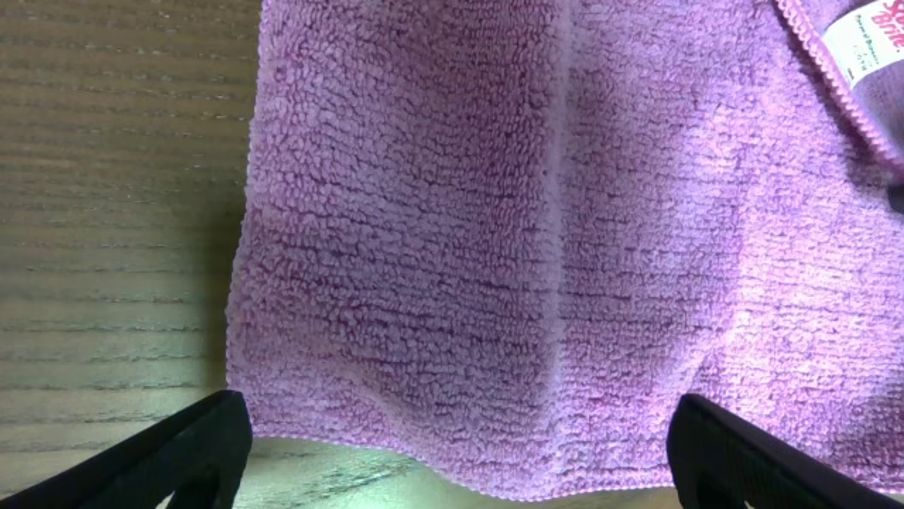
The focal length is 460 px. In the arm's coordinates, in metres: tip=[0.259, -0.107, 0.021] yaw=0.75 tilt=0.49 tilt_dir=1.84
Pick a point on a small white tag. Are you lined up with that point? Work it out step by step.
Small white tag: pixel (865, 37)
Spot straight below the gripper: (429, 383)
Error right in the picture ≈ 0.144 m
Error up in the picture ≈ 0.105 m
Picture right, in the arm's axes = (cos(yaw), sin(yaw)) = (cos(0.75), sin(0.75)) = (0.732, 0.682)
Picture up, in the arm's axes = (-sin(yaw), cos(yaw)) = (-0.682, 0.732)
Move = error right × picture right + error up × picture up = 0.144 × (0.732, 0.682) + 0.105 × (-0.682, 0.732) = (0.034, 0.175) m
Target = tip + move = (0.259, -0.107) + (0.034, 0.175) = (0.293, 0.068) m
Distance to move = √(0.034² + 0.175²) = 0.178 m
Lined up (within 0.02 m)? 0.178 ≥ 0.02, so no
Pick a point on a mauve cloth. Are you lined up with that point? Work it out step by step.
Mauve cloth: pixel (572, 231)
Spot straight below the gripper: (429, 383)
Error right in the picture ≈ 0.042 m
Error up in the picture ≈ 0.040 m
Picture right, in the arm's axes = (cos(yaw), sin(yaw)) = (cos(0.75), sin(0.75)) = (0.732, 0.682)
Picture up, in the arm's axes = (-sin(yaw), cos(yaw)) = (-0.682, 0.732)
Move = error right × picture right + error up × picture up = 0.042 × (0.732, 0.682) + 0.040 × (-0.682, 0.732) = (0.003, 0.058) m
Target = tip + move = (0.259, -0.107) + (0.003, 0.058) = (0.262, -0.049) m
Distance to move = √(0.003² + 0.058²) = 0.058 m
Lined up (within 0.02 m)? 0.058 ≥ 0.02, so no
